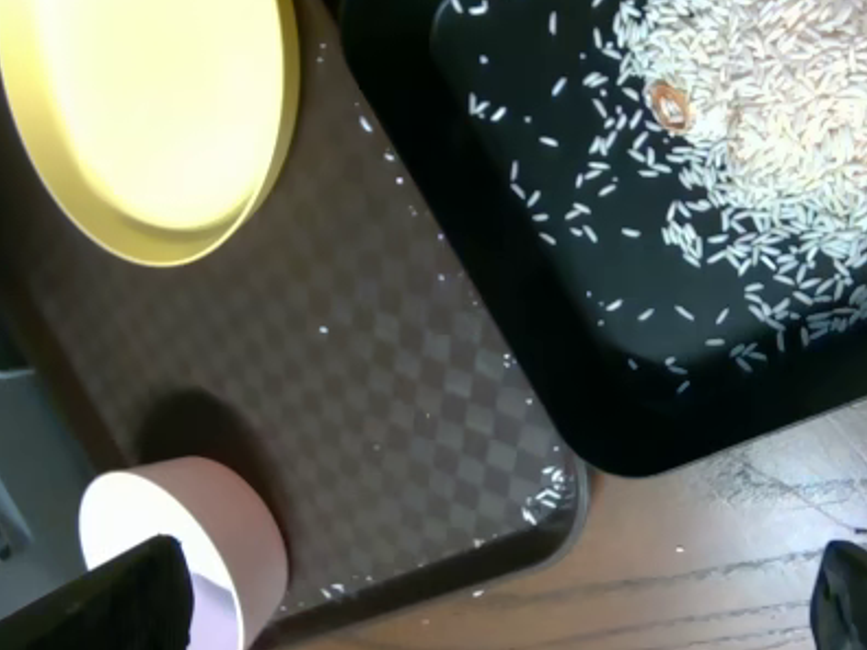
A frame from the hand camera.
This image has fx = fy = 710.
Estimate the vertical offset, in the gripper's own frame, from the end-effector axis to the yellow plate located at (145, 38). Measure in mm.
Up by 63 millimeters.
Determine if the end effector, advanced 450 millimeters along its pointing direction, would still be short of the brown tray located at (375, 419).
No.
What is the projected distance from the fingertips to the yellow plate along the approach direction? Measure in mm.
Approximately 273 millimeters.
how far from the rice-strewn black tray located at (638, 427) are the gripper tips right now
Measure in mm.
Approximately 162 millimeters.
how much to nudge the hand left or right for the yellow plate
Measure in mm.
Left by 158 millimeters.
Could you work out how far sideways the hand has to go to line up with the brown tray located at (375, 419)? Measure in mm.
Left by 54 millimeters.
